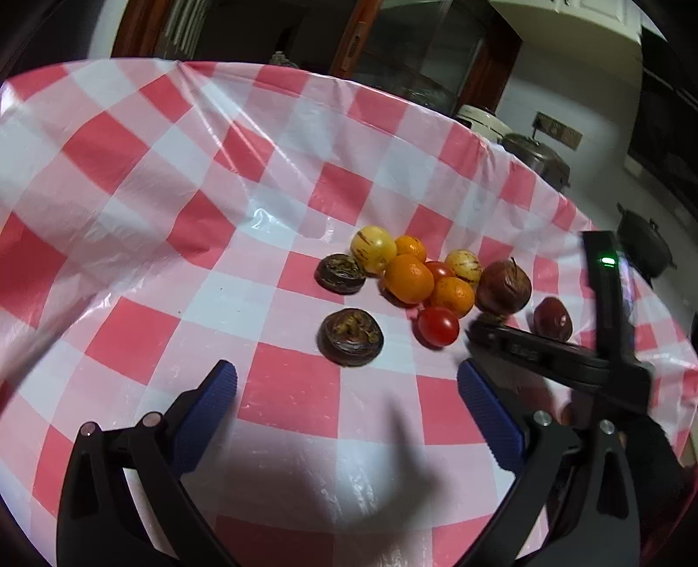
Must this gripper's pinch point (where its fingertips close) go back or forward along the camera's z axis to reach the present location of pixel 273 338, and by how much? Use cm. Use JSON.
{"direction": "forward", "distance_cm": 4.2}

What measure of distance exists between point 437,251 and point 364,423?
239 millimetres

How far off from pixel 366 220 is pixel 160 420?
10.63 inches

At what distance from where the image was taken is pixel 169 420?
64mm

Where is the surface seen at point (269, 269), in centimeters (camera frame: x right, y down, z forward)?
(-6.6, -1.4, 22.4)

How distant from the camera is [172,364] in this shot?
0.428 ft

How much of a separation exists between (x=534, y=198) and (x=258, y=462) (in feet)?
1.353

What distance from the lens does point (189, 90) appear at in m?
0.196

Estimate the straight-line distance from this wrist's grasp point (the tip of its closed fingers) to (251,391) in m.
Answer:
0.061

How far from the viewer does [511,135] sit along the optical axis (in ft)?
2.382

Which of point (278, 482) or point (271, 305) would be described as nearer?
point (278, 482)

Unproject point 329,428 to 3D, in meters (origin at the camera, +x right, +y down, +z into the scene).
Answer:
(-0.010, 0.080, 0.136)

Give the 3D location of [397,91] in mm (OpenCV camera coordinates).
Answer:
(277, -1076, 1175)

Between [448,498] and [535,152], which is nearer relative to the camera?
[448,498]

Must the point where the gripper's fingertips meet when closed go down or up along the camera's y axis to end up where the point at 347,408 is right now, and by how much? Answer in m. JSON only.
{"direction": "down", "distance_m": 0.039}

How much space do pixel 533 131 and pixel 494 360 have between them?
1257 millimetres

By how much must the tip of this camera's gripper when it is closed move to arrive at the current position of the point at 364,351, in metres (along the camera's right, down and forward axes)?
(0.011, 0.007, 0.038)

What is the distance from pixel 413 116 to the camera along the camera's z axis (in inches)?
9.73

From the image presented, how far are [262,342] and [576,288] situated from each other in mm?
468

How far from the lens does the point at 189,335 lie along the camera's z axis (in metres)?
0.150

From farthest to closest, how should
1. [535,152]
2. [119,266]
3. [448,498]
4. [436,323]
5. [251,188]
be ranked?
1. [535,152]
2. [251,188]
3. [436,323]
4. [119,266]
5. [448,498]

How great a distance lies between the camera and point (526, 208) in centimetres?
29.7

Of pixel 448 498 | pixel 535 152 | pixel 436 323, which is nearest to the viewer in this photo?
pixel 448 498

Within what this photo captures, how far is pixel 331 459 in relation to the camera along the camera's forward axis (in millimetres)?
122

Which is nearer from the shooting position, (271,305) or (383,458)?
(383,458)

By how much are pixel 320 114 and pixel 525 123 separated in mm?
1250

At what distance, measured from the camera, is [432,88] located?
3.460ft
